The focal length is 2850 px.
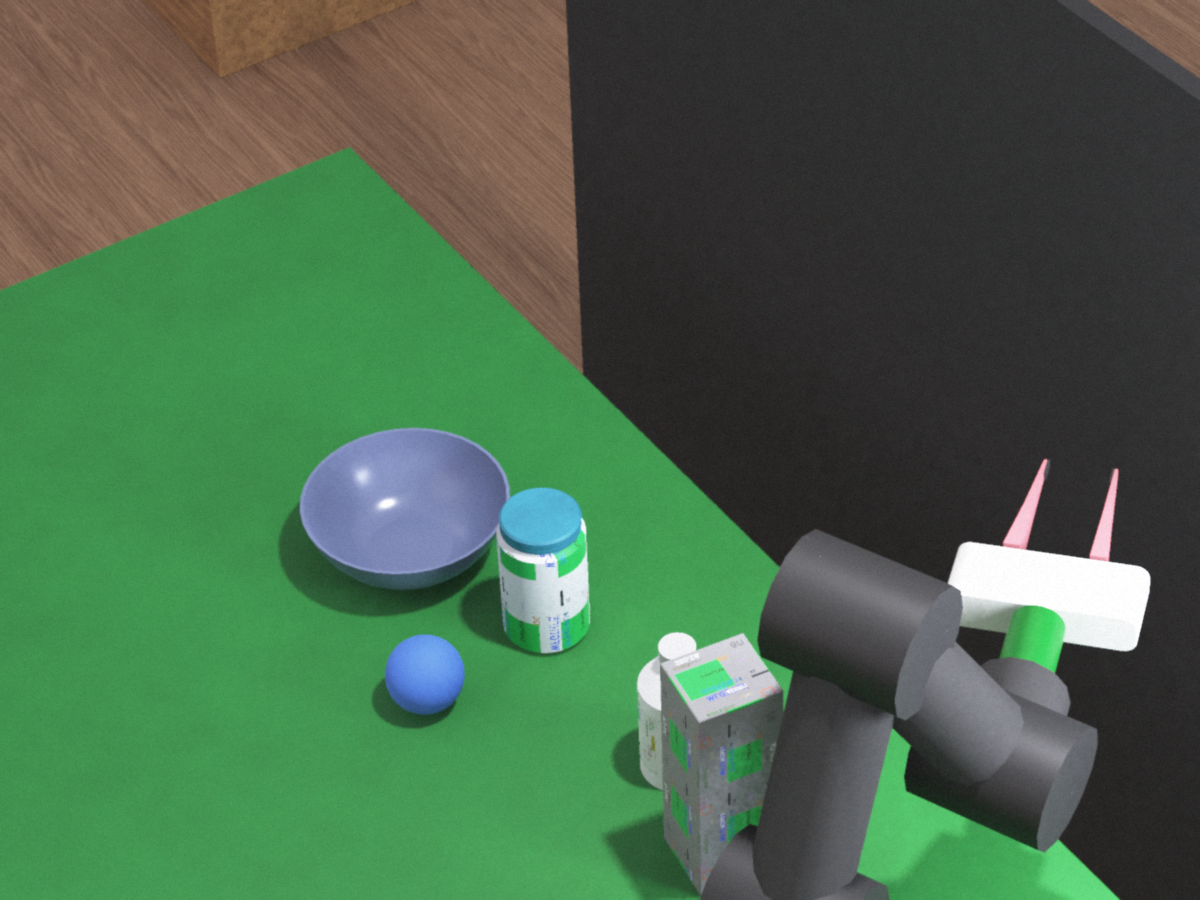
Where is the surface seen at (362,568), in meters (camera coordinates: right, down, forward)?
(-0.204, 0.102, 2.441)

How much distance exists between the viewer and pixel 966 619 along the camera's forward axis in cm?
223.4

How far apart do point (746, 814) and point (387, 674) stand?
0.35 meters

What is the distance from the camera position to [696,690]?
2.13 m

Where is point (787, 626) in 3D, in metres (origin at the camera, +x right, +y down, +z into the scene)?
(0.130, 0.122, 1.968)

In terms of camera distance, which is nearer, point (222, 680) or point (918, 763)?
point (918, 763)

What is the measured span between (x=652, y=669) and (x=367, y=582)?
314mm

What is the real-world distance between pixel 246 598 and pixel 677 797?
1.604 ft

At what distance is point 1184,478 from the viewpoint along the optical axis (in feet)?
7.98

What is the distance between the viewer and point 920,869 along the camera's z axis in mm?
2264

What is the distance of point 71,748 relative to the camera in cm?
238.6

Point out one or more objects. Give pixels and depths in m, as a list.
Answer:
- ball (424,674): 2.356 m
- bowl (404,507): 2.577 m

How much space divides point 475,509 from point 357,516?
0.352 feet

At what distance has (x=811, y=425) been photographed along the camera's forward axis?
2976mm

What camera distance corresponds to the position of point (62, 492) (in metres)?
2.62

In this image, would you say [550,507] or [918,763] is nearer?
[918,763]

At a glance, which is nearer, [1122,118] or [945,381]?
[1122,118]

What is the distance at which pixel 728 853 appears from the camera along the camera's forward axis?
6.829 ft
